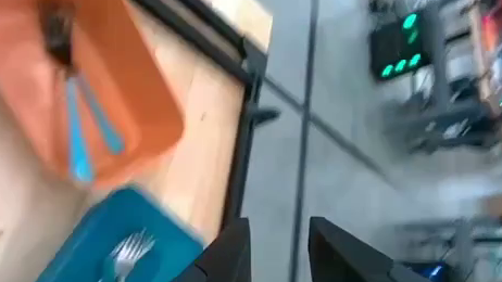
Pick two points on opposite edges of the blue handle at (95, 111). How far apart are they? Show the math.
Real span ≈ 8.6 cm
Opposite edges: (78, 82), (120, 152)
Span in the image = sqrt((120 - 78)^2 + (152 - 82)^2) = 82 px
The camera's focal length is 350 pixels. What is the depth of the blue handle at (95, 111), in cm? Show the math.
Distance from the camera = focal length * real span / span in the image = 350 * 8.6 / 82 = 36.7 cm
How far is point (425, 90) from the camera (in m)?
3.344
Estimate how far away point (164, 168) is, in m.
0.447
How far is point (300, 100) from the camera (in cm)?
230.4
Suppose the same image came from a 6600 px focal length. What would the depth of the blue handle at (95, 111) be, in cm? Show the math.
Distance from the camera = focal length * real span / span in the image = 6600 * 8.6 / 82 = 692.2 cm
